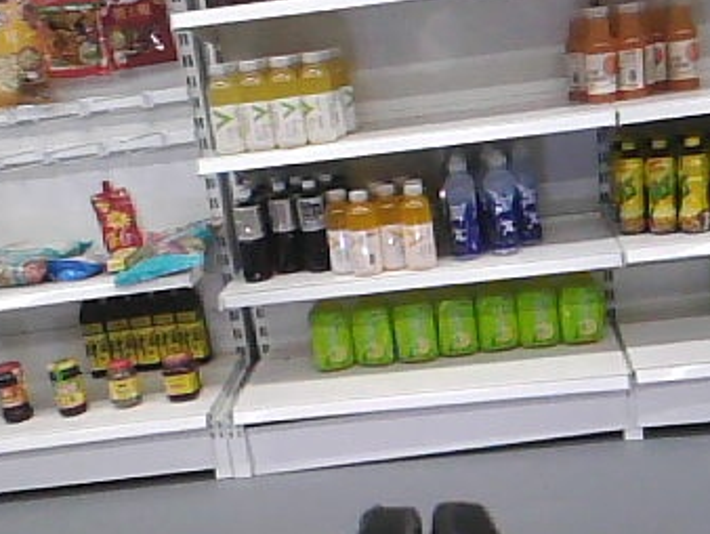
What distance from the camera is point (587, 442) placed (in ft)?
7.260

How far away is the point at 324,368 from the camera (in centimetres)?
241.6

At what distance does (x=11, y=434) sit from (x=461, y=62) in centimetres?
131.6

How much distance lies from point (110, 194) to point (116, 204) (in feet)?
0.094

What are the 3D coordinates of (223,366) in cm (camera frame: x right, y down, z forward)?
(-32.0, 24.6, 254.8)

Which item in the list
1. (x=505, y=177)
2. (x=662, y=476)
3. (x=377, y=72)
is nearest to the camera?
(x=662, y=476)

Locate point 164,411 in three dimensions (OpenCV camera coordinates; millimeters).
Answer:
(-425, 325, 2345)

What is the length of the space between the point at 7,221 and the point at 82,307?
30.3 cm

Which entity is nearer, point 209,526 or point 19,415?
point 209,526

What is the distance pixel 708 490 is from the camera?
1.944 m

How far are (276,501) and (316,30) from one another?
3.449ft

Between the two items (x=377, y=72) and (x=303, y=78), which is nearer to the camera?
(x=303, y=78)

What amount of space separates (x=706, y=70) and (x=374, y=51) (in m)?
0.750

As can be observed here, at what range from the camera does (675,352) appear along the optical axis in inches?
87.76

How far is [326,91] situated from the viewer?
2.156 m

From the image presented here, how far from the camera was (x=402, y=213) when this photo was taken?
7.237 ft

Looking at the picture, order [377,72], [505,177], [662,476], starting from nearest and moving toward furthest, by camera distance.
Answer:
[662,476] < [505,177] < [377,72]

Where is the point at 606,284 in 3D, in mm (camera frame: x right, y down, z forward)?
(594, 43, 2428)

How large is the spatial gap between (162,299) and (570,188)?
100.6cm

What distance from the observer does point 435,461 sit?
2.233m

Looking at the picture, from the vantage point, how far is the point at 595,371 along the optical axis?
2196 millimetres

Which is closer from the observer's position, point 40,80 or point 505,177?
point 505,177

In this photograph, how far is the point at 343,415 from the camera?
2.236 m
